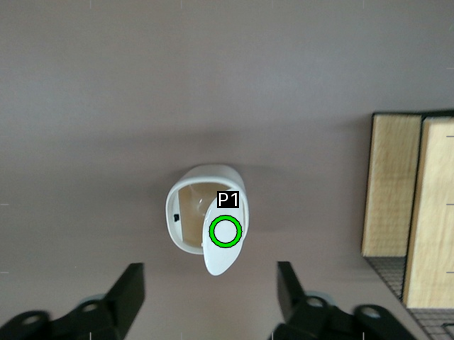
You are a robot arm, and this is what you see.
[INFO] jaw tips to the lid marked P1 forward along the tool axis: 27 cm.
